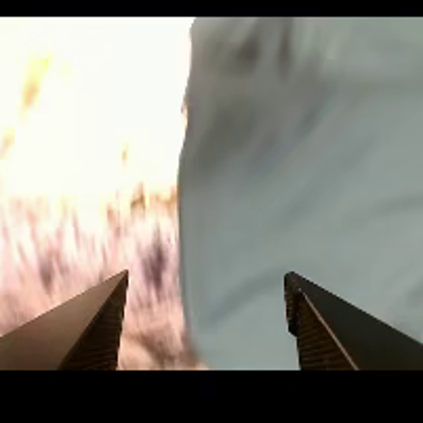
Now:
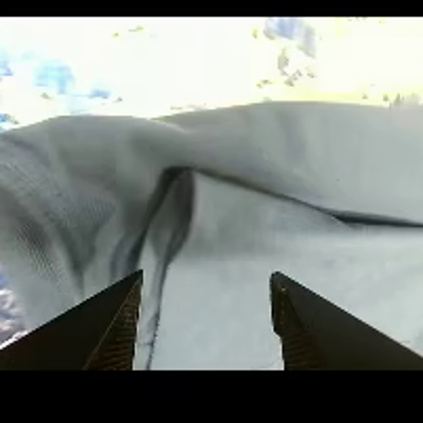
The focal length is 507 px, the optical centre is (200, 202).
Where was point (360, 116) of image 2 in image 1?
out of view
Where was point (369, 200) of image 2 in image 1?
out of view
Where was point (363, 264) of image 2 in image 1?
out of view
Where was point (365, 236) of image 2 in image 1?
out of view
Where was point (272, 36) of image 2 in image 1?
out of view
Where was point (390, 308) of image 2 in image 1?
out of view
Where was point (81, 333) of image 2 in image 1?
on the gripper
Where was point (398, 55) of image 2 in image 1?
out of view
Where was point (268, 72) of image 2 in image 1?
out of view
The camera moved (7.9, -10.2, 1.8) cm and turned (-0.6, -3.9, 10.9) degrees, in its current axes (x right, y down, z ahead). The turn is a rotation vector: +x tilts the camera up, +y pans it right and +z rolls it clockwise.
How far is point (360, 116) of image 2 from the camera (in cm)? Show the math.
Same point in image 1: out of view, so can't triangulate
Estimated depth: about 24.2 cm
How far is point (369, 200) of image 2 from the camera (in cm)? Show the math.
Same point in image 1: out of view, so can't triangulate
Estimated depth: about 24.8 cm
